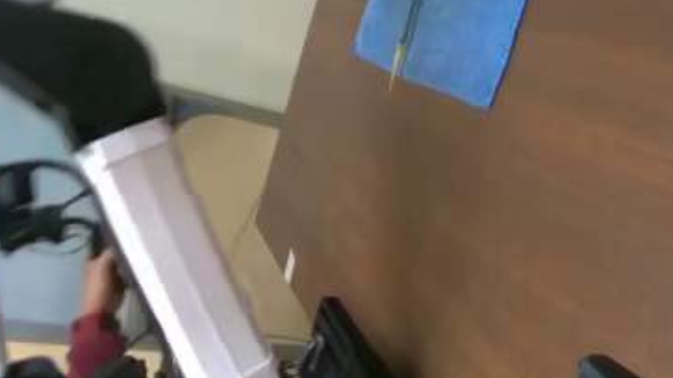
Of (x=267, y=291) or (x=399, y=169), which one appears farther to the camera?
(x=267, y=291)

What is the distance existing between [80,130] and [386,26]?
414mm

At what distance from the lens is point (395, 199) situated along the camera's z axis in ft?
1.986

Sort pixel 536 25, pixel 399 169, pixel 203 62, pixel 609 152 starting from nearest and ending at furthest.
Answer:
pixel 609 152, pixel 536 25, pixel 399 169, pixel 203 62

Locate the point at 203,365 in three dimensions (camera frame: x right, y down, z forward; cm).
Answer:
(-8.8, 11.7, 40.6)

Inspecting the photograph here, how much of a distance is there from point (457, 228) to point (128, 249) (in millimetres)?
257

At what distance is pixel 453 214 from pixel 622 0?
0.687 ft

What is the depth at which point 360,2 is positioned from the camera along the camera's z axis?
2.597 feet

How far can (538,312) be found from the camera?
0.399m

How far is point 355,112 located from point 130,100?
38.3cm

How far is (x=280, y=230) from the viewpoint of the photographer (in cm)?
90.6

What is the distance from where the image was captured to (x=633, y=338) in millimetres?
331

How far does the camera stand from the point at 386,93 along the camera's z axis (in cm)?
66.8

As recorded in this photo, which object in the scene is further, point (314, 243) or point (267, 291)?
point (267, 291)

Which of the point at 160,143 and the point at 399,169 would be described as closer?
the point at 160,143

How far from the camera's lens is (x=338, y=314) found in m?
0.629

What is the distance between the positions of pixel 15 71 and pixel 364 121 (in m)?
0.414

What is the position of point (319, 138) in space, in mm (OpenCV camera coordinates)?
(-22, -70, 833)

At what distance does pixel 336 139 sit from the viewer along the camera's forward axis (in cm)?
77.6

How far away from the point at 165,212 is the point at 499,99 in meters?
0.270

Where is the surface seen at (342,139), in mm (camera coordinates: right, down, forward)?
(8, -61, 757)

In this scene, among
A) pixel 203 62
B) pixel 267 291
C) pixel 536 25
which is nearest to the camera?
pixel 536 25

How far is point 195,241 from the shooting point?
0.412 metres
